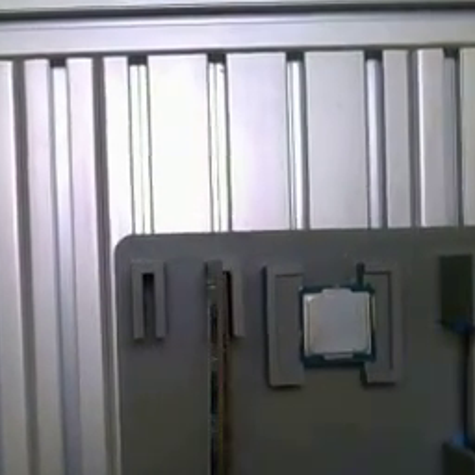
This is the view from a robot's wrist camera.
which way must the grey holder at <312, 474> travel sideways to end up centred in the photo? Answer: left
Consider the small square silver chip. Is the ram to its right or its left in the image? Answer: left
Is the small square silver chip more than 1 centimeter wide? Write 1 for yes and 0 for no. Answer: 1
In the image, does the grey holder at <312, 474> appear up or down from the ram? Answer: down
